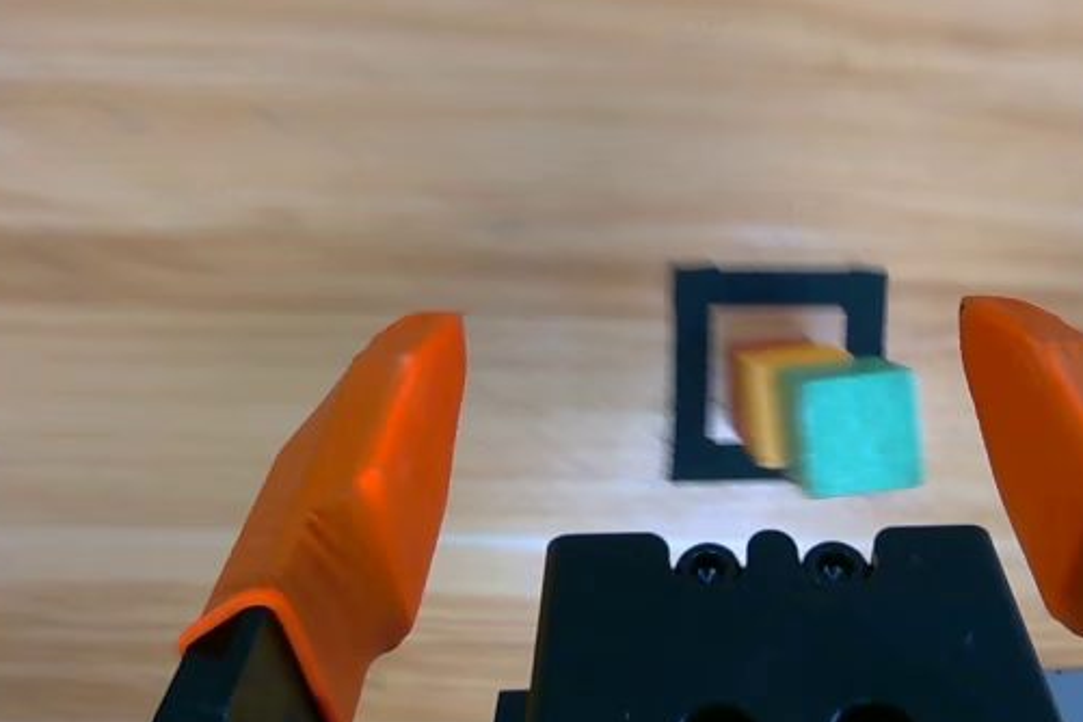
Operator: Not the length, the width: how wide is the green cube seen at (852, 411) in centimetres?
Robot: ~4.6 cm
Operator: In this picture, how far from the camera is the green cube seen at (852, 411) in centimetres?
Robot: ~30.0 cm
